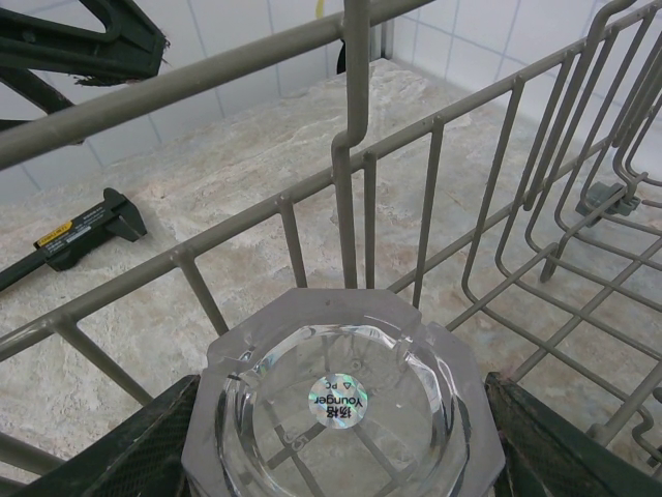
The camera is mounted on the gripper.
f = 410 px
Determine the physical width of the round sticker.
Probably around 1.4 centimeters.
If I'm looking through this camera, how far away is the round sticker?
Estimated at 10.0 centimeters.
